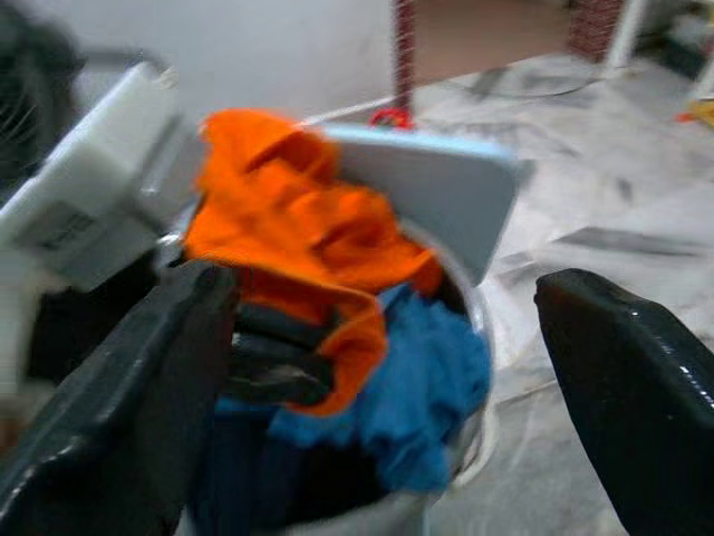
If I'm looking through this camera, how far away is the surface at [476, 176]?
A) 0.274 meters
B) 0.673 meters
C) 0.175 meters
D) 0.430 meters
D
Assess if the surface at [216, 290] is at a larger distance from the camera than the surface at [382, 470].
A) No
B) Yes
A
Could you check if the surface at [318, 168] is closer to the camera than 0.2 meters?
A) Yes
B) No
B
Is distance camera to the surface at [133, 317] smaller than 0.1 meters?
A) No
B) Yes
B
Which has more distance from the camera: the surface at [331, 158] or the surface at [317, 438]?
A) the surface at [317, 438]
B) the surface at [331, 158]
B
